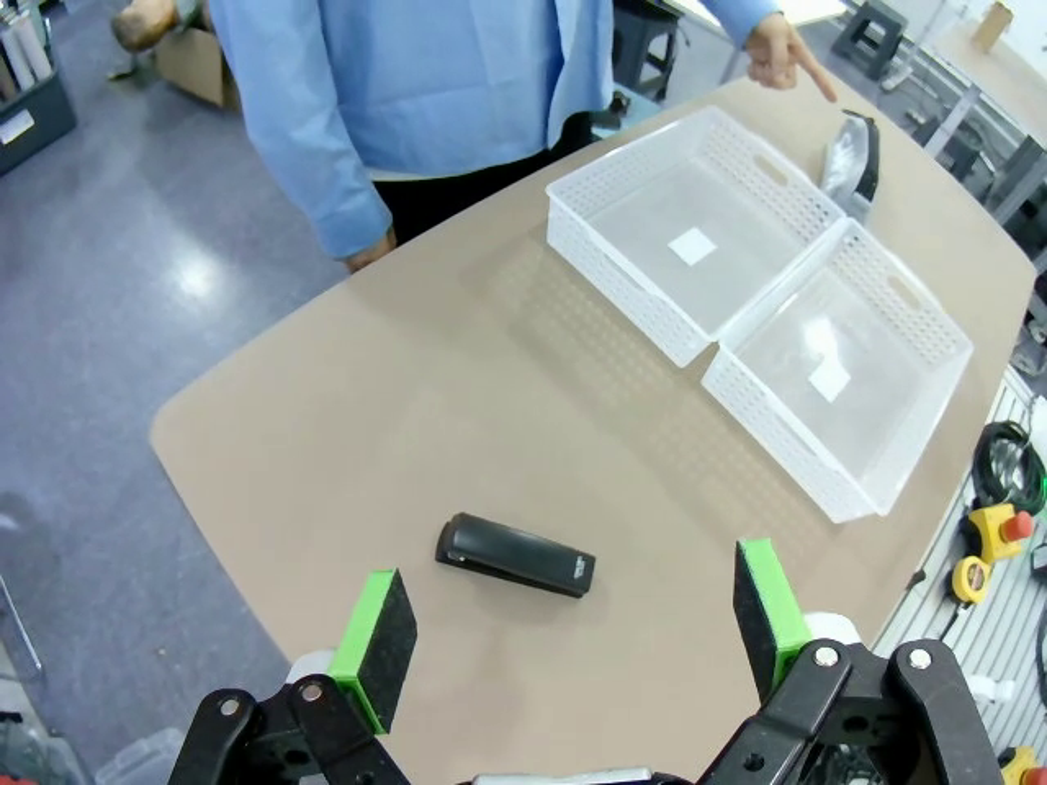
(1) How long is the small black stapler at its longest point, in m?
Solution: 0.116 meters.
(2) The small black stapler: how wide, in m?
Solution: 0.036 meters.
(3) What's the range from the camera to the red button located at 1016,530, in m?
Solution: 0.590 meters.
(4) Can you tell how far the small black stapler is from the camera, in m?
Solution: 0.406 meters.
